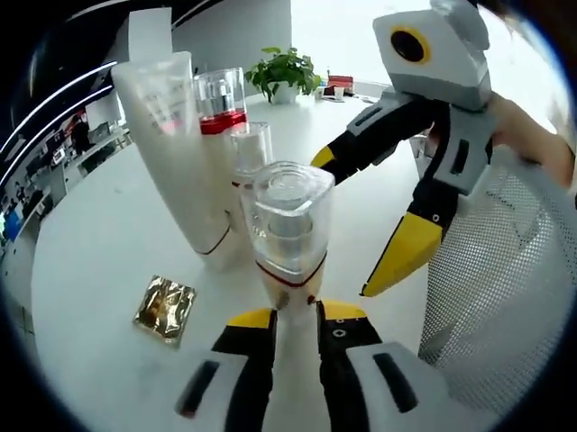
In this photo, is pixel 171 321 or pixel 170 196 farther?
pixel 171 321

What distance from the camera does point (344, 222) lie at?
216 mm

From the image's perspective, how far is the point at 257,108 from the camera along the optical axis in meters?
0.790

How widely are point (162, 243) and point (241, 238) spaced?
4.30 inches

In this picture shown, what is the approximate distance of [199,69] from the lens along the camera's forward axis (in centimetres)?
217.0

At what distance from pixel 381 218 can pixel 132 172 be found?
0.584 meters

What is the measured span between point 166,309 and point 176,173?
13.0 cm

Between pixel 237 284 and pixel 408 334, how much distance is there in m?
0.160

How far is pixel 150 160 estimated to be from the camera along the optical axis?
85 mm

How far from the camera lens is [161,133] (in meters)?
0.082

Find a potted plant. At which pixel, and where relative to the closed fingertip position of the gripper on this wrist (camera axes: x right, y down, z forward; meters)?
(287, 74), offset (-0.022, -0.722, 0.598)

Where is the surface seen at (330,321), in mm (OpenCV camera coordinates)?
(18, 50, 79)

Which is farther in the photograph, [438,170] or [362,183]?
[362,183]

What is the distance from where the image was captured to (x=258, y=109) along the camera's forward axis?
77.7 cm

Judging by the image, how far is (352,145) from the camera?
133mm

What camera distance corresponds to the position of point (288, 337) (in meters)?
0.126

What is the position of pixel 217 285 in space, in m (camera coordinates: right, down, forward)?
(-0.070, 0.066, 0.159)

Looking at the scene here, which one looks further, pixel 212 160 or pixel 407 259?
pixel 212 160
